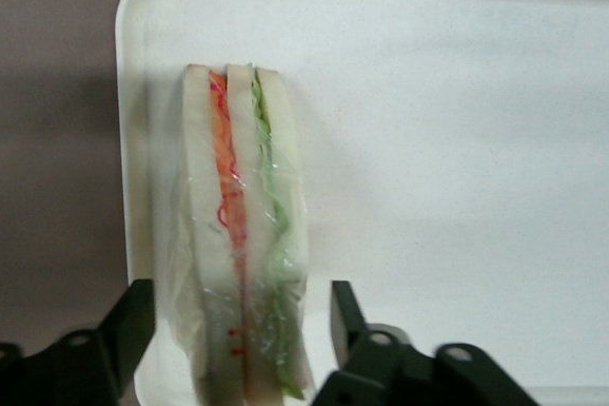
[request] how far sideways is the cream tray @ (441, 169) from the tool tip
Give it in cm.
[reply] 10.7 cm right
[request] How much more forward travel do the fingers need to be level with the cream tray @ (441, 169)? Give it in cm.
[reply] approximately 7.4 cm
